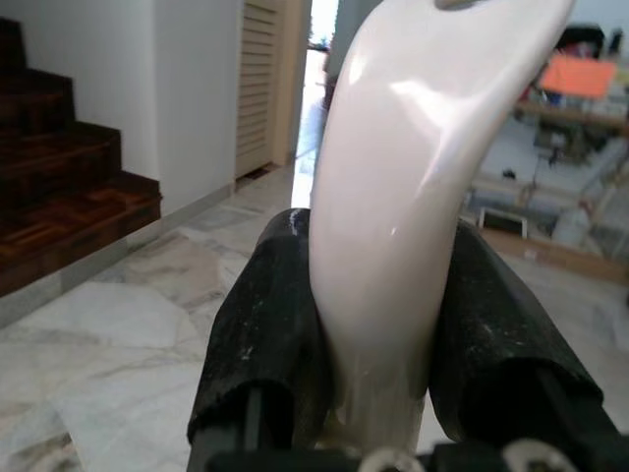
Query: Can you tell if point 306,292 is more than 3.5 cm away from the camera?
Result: Yep
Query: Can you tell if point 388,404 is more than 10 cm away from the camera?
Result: Nope
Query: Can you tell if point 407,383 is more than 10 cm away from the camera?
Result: Nope
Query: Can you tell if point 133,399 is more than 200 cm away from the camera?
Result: Nope
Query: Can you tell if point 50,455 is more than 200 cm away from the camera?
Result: Nope
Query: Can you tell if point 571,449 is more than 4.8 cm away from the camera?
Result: Yep
